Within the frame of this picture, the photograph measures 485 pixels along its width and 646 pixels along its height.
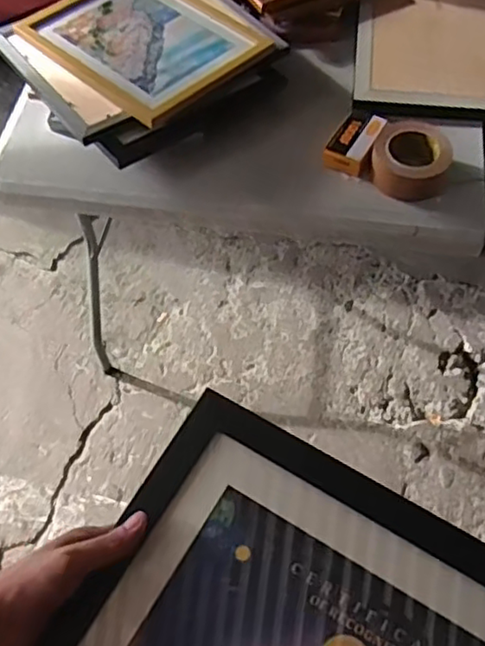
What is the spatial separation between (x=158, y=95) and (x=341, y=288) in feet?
2.942

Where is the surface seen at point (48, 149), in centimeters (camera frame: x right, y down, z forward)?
(-30.2, -27.0, 102.8)

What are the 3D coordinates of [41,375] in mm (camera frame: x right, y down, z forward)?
(-510, 134, 1634)

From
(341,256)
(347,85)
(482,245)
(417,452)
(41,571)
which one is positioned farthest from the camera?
(341,256)

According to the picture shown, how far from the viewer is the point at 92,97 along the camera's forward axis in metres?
0.988

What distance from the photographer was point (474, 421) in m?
1.548

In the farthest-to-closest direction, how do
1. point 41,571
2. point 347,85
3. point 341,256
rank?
1. point 341,256
2. point 347,85
3. point 41,571

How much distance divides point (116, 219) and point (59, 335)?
1.247 feet

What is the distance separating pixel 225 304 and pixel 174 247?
9.54 inches

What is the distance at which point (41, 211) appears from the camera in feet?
6.207

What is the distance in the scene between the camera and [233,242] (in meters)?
1.842

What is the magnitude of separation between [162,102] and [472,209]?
1.598ft

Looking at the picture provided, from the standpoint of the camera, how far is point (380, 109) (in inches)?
41.82

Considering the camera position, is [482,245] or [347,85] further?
[347,85]

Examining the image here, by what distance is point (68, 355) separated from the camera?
1.664 meters

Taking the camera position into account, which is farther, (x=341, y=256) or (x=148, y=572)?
(x=341, y=256)

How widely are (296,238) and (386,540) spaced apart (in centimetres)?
143.9

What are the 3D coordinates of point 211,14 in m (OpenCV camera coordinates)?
(-0.052, -0.521, 1.110)

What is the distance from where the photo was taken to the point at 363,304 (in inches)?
67.63

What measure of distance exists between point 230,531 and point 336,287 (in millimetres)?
1331

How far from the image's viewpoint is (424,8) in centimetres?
116.9

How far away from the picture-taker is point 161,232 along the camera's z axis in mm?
1851

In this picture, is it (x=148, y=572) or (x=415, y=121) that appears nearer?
(x=148, y=572)
